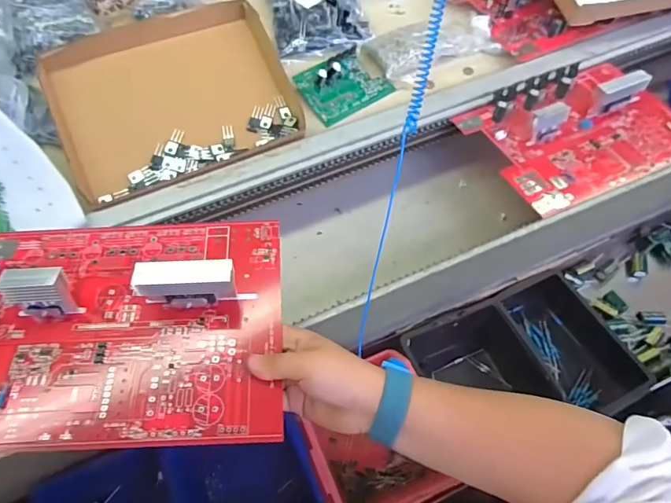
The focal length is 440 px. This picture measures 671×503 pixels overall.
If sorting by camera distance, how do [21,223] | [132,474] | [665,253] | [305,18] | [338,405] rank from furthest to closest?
[305,18] > [665,253] > [21,223] > [132,474] > [338,405]

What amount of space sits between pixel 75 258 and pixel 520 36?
2.414 feet

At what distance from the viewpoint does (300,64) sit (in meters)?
0.738

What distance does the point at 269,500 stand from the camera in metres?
0.444

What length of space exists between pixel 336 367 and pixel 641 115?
62.9 cm

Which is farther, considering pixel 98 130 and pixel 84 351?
pixel 98 130

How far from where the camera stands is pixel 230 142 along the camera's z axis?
634 millimetres

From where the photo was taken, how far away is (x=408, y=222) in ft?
2.311

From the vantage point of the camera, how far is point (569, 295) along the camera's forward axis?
549mm

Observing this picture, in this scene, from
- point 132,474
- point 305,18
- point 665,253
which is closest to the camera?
point 132,474

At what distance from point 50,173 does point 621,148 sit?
762 mm

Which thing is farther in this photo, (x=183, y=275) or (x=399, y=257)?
(x=399, y=257)

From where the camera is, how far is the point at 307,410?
1.176 ft

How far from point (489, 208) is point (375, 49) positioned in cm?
31.1

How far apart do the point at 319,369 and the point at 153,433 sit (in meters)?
0.129

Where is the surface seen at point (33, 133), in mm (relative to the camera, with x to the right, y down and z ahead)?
(-450, -176, 624)

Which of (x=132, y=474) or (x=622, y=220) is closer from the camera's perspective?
(x=132, y=474)

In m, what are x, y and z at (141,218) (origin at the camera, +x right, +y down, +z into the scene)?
(-0.255, -0.043, 0.562)

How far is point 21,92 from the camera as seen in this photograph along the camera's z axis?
62.3 cm

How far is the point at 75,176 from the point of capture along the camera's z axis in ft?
1.888

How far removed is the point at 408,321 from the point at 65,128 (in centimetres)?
52.7

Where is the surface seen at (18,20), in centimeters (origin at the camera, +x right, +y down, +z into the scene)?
(-50.2, -36.6, 66.2)

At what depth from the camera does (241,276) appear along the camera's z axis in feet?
1.278
